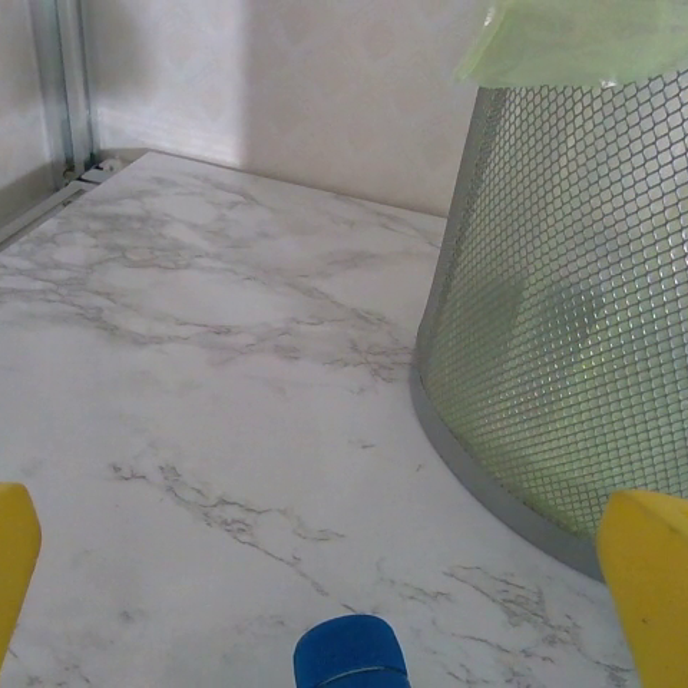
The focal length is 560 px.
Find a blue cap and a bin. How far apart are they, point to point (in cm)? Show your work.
Blue cap: pixel (350, 654), depth ~ 14.7 cm
Bin: pixel (615, 330), depth ~ 17.7 cm
Offset in the image plane ~ 12.2 cm
Depth offset = 17.7 - 14.7 = 3.0 cm
Total distance = sqrt(offset in the image plane**2 + depth offset**2) = sqrt(12.2**2 + 3.0**2) = 12.6 cm
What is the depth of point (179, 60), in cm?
45.6
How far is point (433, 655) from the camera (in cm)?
18.7
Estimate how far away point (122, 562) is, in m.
0.198
